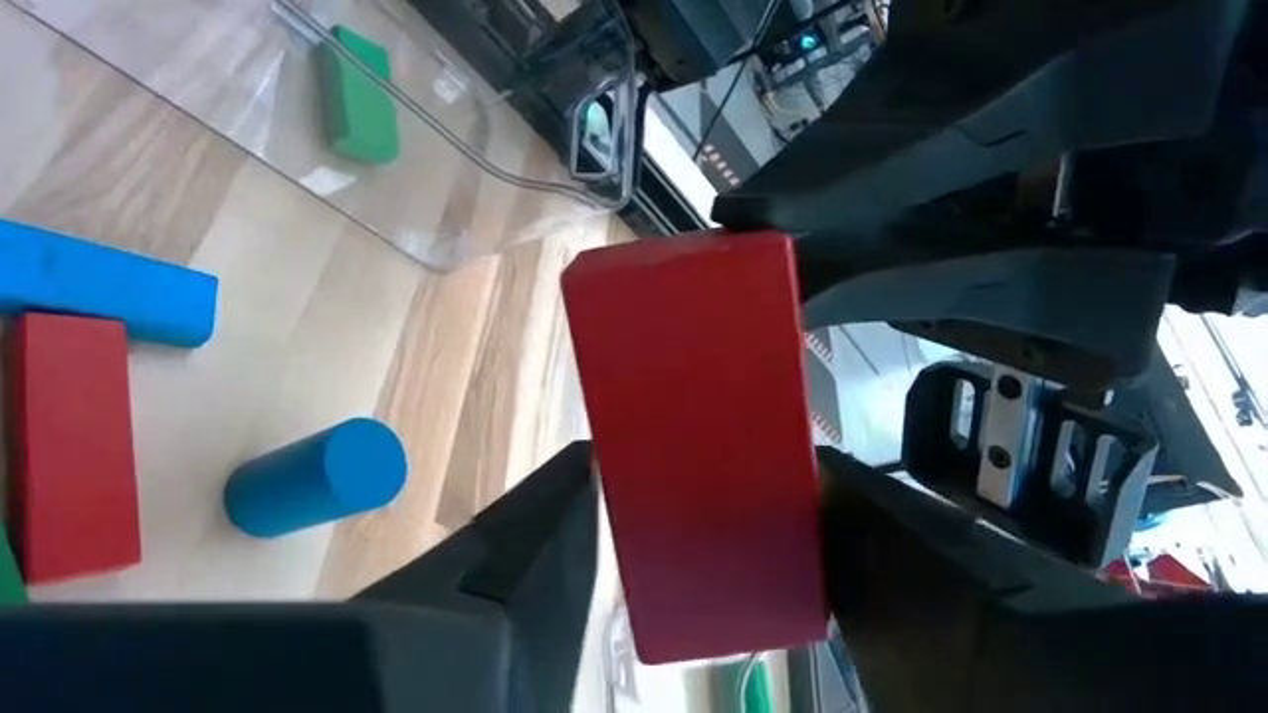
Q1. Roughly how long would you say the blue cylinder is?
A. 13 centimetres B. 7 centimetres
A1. B. 7 centimetres

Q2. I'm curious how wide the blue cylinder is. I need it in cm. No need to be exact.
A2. 3 centimetres

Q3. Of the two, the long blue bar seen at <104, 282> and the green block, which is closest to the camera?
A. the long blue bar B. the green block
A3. A. the long blue bar

